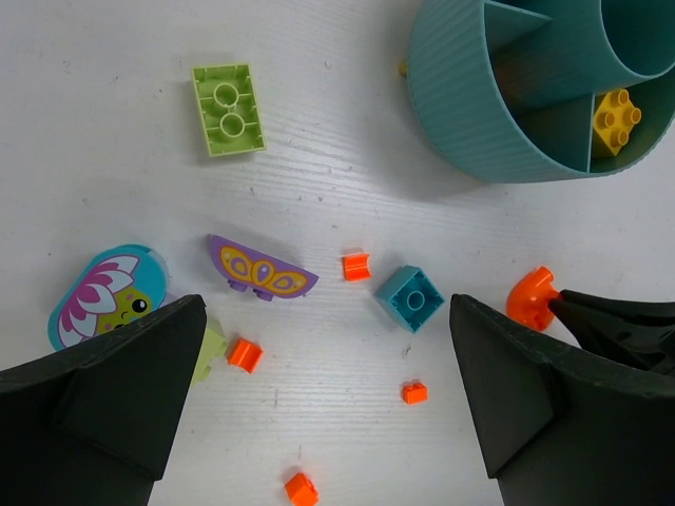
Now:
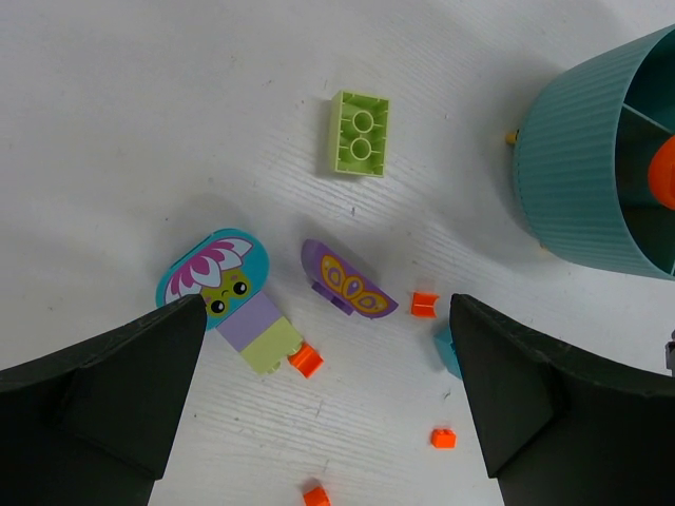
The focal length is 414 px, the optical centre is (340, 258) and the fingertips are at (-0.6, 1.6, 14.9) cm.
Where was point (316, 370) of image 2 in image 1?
[258, 362]
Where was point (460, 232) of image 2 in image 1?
[376, 182]
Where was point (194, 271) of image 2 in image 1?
[83, 302]
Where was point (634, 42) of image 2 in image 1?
out of view
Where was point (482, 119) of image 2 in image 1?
[368, 56]
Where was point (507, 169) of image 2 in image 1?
[410, 101]
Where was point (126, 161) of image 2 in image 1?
out of view
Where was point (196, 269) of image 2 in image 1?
[85, 299]
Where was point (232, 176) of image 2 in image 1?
[107, 190]
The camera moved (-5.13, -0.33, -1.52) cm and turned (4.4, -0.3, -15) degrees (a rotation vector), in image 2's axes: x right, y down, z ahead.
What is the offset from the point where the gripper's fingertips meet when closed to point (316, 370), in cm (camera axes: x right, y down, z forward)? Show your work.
Match in image 1: (258, 362)
Lens distortion: small
Without the rotation = (258, 362) rotated by (-4.4, 0.3, 15) degrees = (230, 371)
Shift in x = 230 − 316 = -86 px
Pixels from centre = 230 − 340 = -110 px
Depth = (focal length × move right − pixels from centre × move ahead) / shift = (414 × (-5.13) − (-110) × (-1.52)) / (-86) = (-2123.82 − 167.2) / (-86) = -2291.02 / (-86) = 26.6 cm
Right of the camera = (x − centre x) × depth / focal length = (316 − 340) × 26.6 / 414 = -1.5 cm
Down from the camera = (y − centre y) × depth / focal length = (370 − 258) × 26.6 / 414 = 7.2 cm
Offset = (right, down, depth) − fingertips = (-1.5, 7.2, 26.6) − (-0.6, 1.6, 14.9) = (-0.9, 5.6, 11.7) cm
Between the fingers? no
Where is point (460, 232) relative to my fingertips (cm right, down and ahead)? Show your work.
Match in image 1: (376, 182)
Lens distortion: small
Without the rotation = (376, 182) rotated by (-4.4, 0.3, 15) degrees = (392, 226)
Shift in x = 392 − 460 = -68 px
Pixels from centre = 392 − 340 = 52 px
Depth = (focal length × move right − pixels from centre × move ahead) / shift = (414 × (-5.13) − 52 × (-1.52)) / (-68) = (-2123.82 − (-79.04)) / (-68) = -2044.78 / (-68) = 30.1 cm
Right of the camera = (x − centre x) × depth / focal length = (460 − 340) × 30.1 / 414 = 8.7 cm
Down from the camera = (y − centre y) × depth / focal length = (232 − 258) × 30.1 / 414 = -1.9 cm
Offset = (right, down, depth) − fingertips = (8.7, -1.9, 30.1) − (-0.6, 1.6, 14.9) = (9.3, -3.5, 15.2) cm
Between the fingers? no
